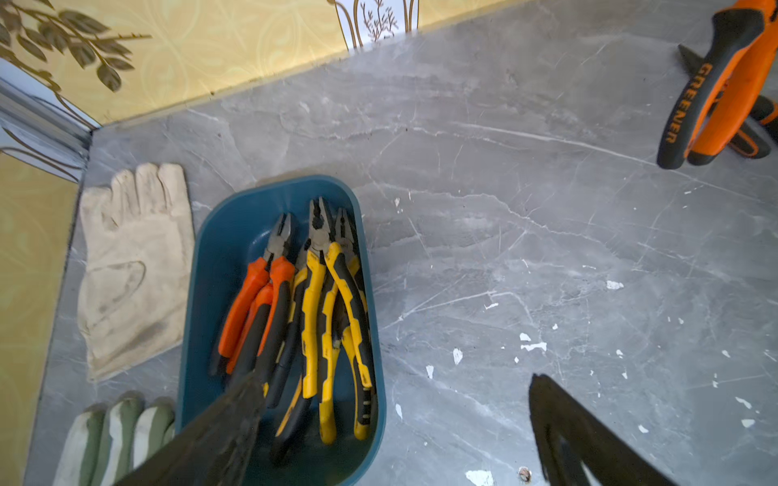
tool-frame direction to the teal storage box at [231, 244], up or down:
down
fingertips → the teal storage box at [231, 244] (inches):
10.6
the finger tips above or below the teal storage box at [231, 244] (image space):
below
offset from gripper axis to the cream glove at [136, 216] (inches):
left 13.0, down 2.0
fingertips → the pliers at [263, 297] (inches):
8.2
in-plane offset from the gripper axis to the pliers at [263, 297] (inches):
left 4.9, down 3.2
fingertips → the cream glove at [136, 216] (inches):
16.7
